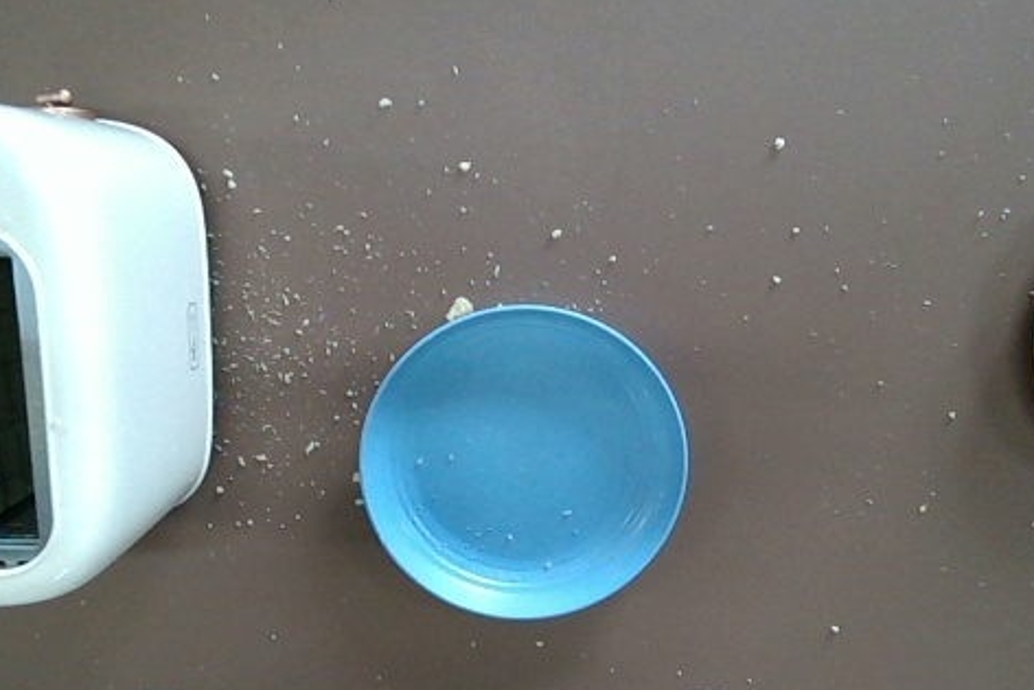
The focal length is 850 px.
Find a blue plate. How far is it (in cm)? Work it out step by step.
Location: (524, 463)
Opposite edges: (360, 462), (688, 462)
Span in pixels = 688 - 360 = 328 px
Real span ~ 19.8 cm
Depth = focal length * real span / span in pixels = 850 * 19.8 / 328 = 51.3 cm
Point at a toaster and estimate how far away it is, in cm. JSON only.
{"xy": [112, 294], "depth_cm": 37.4}
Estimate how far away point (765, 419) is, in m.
0.533
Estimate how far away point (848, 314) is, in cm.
51.8
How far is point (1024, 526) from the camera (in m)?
0.551
